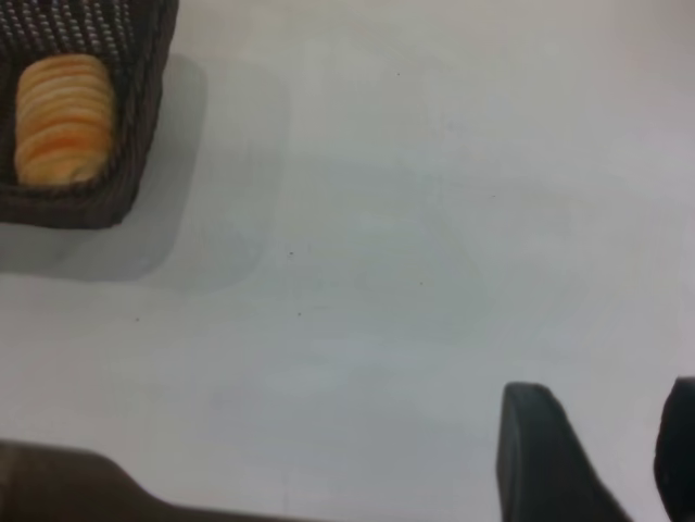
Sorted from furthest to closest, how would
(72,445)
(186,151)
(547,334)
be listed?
(186,151), (547,334), (72,445)

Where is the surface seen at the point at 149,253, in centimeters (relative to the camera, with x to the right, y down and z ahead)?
(-13.4, -0.9, 46.2)

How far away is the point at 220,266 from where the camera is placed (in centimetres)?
46.0

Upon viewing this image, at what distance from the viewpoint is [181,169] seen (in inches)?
19.41

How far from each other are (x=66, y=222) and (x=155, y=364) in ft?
0.351

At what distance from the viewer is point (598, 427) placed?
1.390ft

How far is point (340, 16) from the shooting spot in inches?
22.22

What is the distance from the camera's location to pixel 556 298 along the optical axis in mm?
461

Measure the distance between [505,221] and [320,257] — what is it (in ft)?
0.456

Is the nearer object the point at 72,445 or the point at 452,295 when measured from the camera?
the point at 72,445

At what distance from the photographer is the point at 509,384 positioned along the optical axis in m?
0.432

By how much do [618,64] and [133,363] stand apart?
1.475 ft

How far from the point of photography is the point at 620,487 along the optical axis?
40.8 cm

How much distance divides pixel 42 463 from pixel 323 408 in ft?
0.560

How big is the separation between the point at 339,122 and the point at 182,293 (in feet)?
0.596

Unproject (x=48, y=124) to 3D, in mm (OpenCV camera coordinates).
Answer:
(-177, -86, 403)

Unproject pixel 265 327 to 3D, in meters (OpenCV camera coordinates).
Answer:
(-0.051, 0.041, 0.443)

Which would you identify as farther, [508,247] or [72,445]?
[508,247]

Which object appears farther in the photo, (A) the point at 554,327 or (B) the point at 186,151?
(B) the point at 186,151

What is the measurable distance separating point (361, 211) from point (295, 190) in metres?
0.051

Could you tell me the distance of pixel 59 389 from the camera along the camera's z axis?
0.419m

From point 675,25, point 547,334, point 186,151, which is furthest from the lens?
point 675,25

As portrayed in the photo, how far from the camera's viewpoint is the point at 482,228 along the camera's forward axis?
48.3 cm
